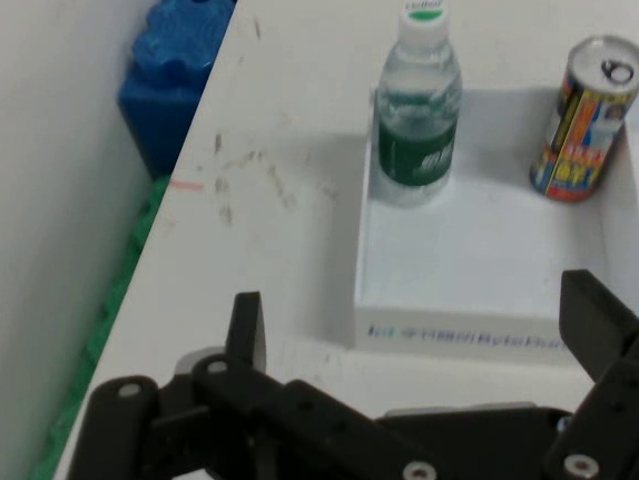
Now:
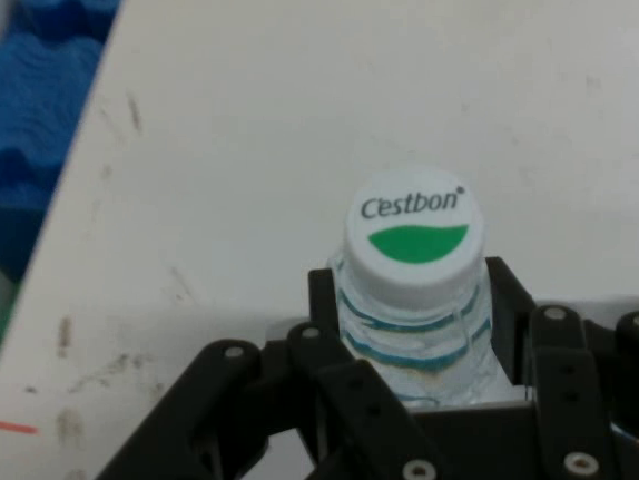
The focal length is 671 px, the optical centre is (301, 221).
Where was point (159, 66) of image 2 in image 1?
[273, 4]
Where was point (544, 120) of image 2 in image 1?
[519, 34]
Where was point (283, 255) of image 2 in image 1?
[347, 105]
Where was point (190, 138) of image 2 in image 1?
[292, 43]
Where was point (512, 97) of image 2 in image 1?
[500, 21]
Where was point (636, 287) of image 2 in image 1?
hidden
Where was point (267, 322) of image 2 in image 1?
[337, 138]
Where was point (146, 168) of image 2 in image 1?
[264, 59]
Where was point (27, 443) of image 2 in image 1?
[198, 192]
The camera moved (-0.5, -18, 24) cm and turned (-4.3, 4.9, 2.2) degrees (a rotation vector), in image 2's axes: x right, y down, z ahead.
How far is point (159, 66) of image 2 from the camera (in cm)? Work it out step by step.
Same point in image 1: (273, 4)
Lens distortion: small
Without the rotation = (273, 4) rotated by (4.3, -4.9, -2.2) degrees = (204, -53)
Disparity in y = -53 − 66 = -119 px
Pixels from centre = -53 − 221 = -274 px
Depth = (focal length × move down − pixels from centre × move ahead) / disparity = (671 × (-18) − (-274) × 24) / (-119) = (-12078 − (-6576)) / (-119) = -5502 / (-119) = 46.2 cm
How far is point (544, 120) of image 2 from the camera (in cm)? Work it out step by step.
Same point in image 1: (519, 34)
Lens distortion: small
Without the rotation = (519, 34) rotated by (4.3, -4.9, -2.2) degrees = (453, -24)
Disparity in y = -24 − 120 = -144 px
Pixels from centre = -24 − 221 = -245 px
Depth = (focal length × move down − pixels from centre × move ahead) / disparity = (671 × (-18) − (-245) × 24) / (-144) = (-12078 − (-5880)) / (-144) = -6198 / (-144) = 43.0 cm
